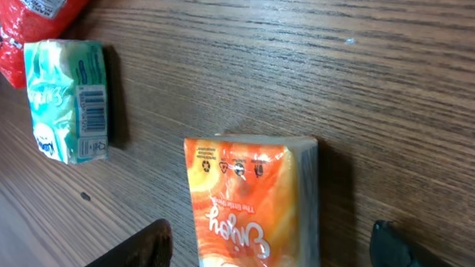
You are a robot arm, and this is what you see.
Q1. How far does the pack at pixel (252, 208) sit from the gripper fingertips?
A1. About 1.0 centimeters straight-line.

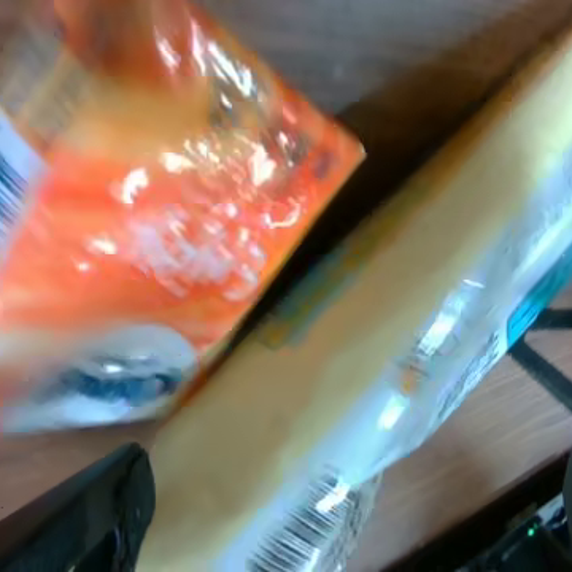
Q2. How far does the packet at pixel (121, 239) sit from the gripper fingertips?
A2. About 5.7 centimeters straight-line.

